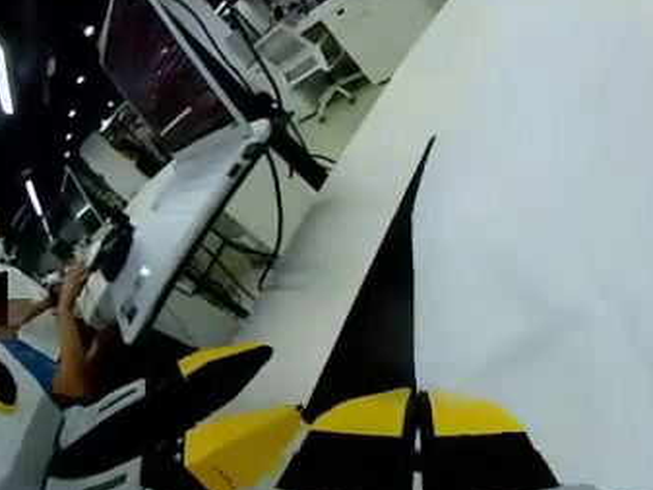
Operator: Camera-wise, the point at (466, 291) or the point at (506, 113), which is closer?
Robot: the point at (466, 291)
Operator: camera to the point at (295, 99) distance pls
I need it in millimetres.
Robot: 3319 millimetres
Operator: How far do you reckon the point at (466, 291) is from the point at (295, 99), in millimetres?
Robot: 3328 millimetres
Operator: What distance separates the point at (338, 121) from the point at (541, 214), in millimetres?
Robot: 2873 millimetres
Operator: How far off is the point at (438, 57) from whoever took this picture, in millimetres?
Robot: 575 millimetres
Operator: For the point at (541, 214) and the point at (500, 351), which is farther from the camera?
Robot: the point at (541, 214)
